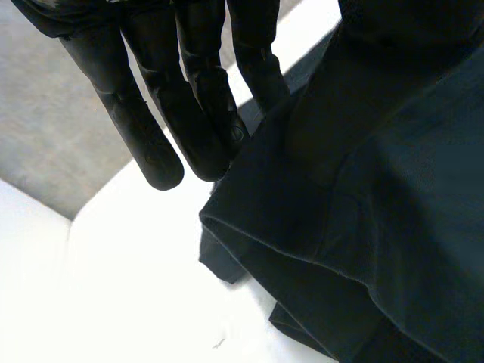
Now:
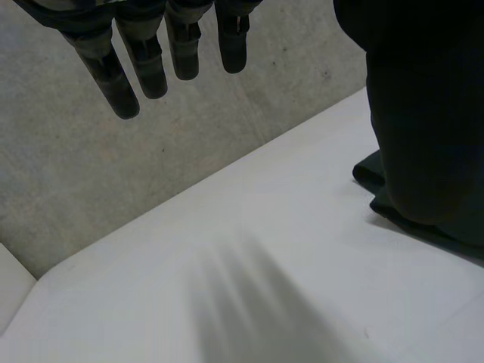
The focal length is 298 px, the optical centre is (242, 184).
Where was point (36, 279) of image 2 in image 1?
[71, 220]
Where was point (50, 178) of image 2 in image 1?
[52, 135]
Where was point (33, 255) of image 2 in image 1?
[62, 202]
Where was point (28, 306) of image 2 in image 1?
[75, 239]
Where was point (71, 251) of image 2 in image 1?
[91, 193]
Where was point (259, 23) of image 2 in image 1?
out of view
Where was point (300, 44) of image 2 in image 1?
out of view
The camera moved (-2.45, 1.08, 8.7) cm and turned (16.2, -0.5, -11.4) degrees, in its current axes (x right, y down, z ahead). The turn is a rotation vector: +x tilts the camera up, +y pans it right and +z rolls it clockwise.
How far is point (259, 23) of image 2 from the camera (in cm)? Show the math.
Same point in image 1: out of view, so can't triangulate
Depth ≈ 63.6 cm
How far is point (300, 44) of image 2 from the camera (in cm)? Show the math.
Same point in image 1: out of view, so can't triangulate
Depth ≈ 67.5 cm
